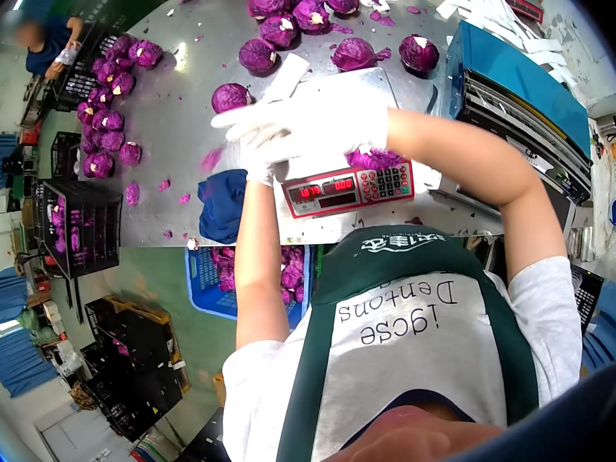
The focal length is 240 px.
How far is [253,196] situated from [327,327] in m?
0.27

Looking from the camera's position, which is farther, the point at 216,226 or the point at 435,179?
the point at 216,226

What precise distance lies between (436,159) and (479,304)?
15.1 centimetres

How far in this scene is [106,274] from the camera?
1896 mm

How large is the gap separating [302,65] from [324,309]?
48.2 cm

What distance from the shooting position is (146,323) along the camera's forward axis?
157.6 centimetres

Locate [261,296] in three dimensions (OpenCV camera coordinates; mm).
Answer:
(-70, 100, 348)

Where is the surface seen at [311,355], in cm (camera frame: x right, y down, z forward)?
(0.6, 12.9, 22.3)

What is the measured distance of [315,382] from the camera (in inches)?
7.75

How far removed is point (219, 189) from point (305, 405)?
1.896 ft

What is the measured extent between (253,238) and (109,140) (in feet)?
2.80

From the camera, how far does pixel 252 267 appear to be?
1.231ft

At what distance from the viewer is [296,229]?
0.62 meters

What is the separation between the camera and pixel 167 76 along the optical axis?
2.077 feet

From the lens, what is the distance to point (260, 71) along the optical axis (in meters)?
0.55

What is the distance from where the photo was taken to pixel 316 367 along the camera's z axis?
0.21m

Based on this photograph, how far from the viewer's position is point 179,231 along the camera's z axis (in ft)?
2.33

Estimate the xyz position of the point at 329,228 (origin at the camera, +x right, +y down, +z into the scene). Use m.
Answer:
(0.054, -0.006, 0.600)

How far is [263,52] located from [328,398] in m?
0.71

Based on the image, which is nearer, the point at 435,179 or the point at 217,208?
the point at 435,179
